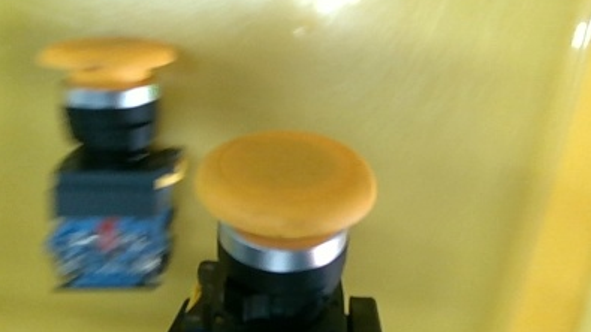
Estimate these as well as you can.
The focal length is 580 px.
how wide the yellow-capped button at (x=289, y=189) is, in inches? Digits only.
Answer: 1.6
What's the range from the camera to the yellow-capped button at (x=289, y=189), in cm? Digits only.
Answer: 12.9
